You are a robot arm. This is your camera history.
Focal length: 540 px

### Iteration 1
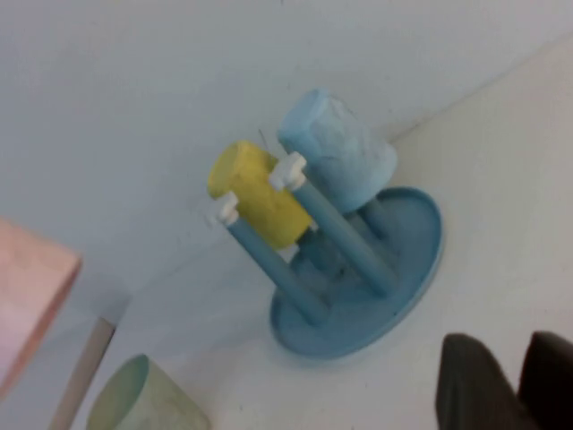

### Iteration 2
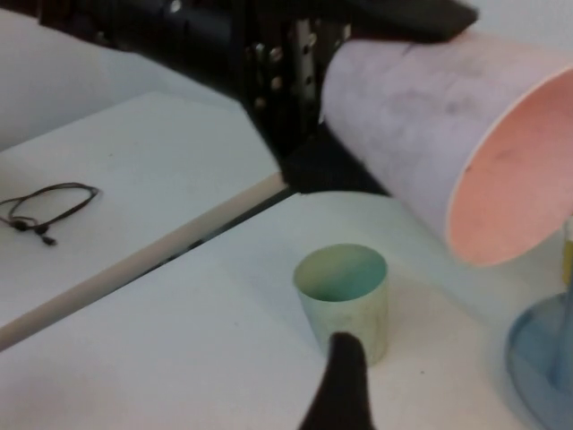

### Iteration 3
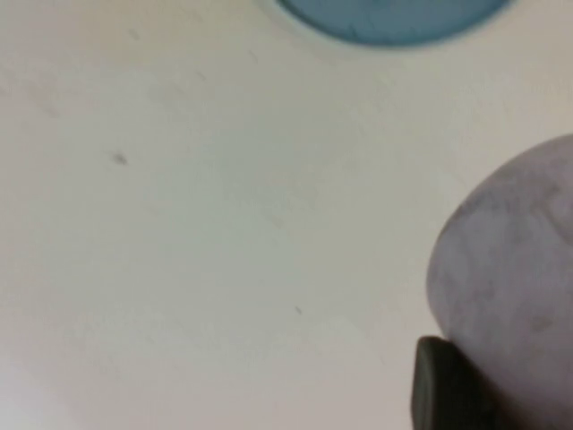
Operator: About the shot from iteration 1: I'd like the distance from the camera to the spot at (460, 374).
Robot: Around 3.8 inches.
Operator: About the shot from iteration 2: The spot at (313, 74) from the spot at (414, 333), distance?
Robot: Around 12.2 inches.
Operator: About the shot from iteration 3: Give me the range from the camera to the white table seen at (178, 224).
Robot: Around 11.5 inches.
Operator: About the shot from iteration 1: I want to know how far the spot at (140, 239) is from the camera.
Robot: Around 26.6 inches.
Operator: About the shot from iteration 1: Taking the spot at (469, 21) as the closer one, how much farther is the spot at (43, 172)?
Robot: Around 6.2 inches.
